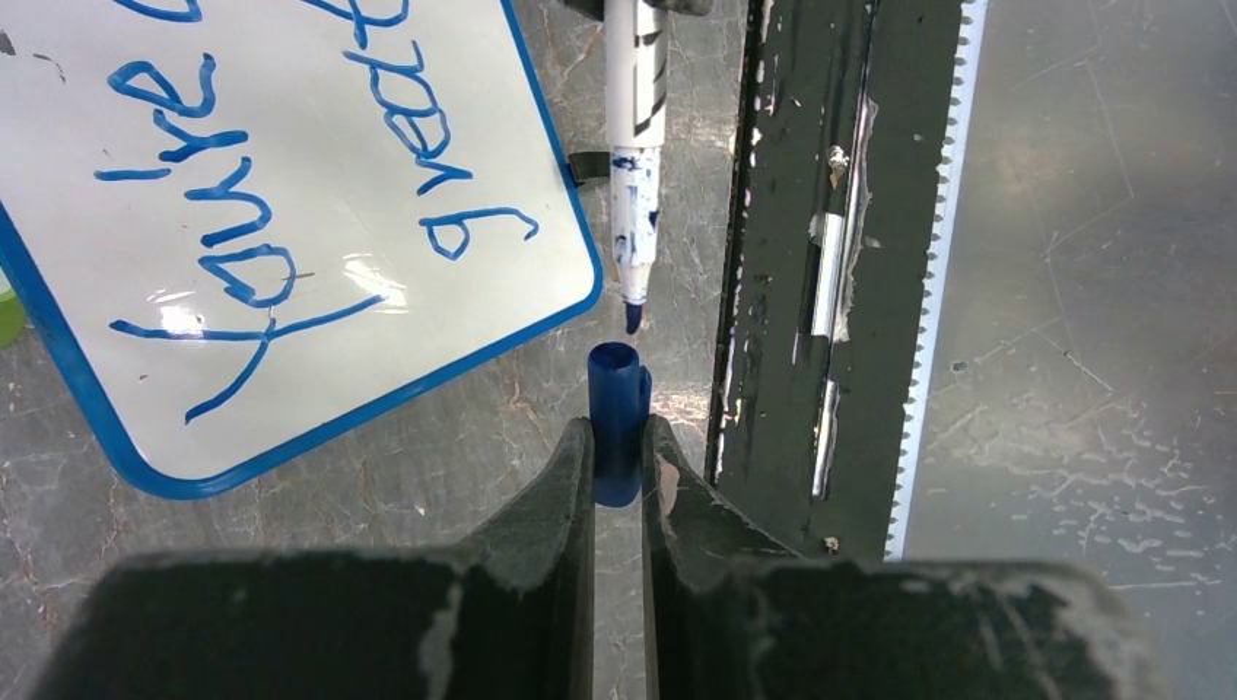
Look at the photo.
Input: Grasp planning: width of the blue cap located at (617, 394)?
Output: It measures about 1.1 cm.
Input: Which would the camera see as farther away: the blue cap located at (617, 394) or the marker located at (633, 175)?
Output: The blue cap, I'd say.
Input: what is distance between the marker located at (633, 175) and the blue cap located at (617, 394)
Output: It comes to 4.6 cm.
